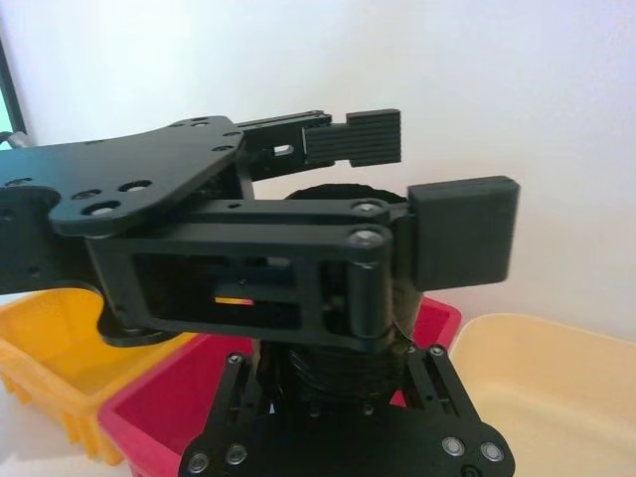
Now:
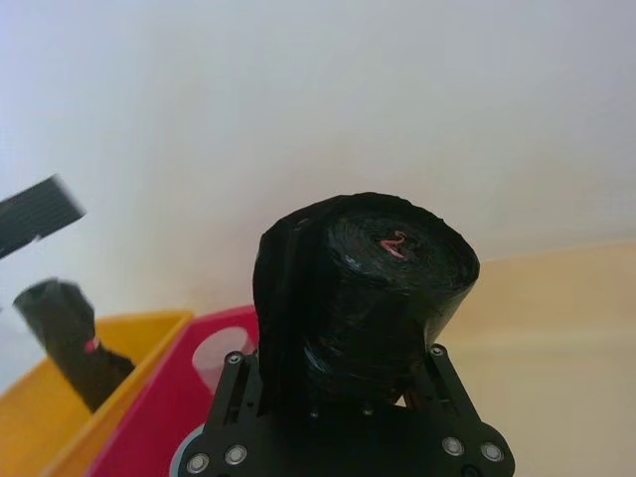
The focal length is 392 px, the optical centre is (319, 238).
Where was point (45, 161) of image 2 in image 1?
[197, 65]
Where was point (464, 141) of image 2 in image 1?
out of view
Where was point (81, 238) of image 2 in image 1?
hidden
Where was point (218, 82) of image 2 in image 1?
[417, 53]
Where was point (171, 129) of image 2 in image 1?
[343, 81]
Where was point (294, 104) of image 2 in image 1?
[488, 105]
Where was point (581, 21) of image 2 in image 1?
out of view
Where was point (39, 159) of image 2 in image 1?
[192, 61]
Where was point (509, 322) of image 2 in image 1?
[623, 406]
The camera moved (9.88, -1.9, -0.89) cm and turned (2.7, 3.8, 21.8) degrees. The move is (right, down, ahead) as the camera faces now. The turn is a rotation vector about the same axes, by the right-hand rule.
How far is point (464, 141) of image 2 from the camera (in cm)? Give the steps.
Same point in image 1: out of view, so can't triangulate
Estimated depth ≈ 33.4 cm
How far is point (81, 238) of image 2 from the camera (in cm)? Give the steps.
Same point in image 1: hidden, so can't triangulate
Estimated depth ≈ 53.7 cm
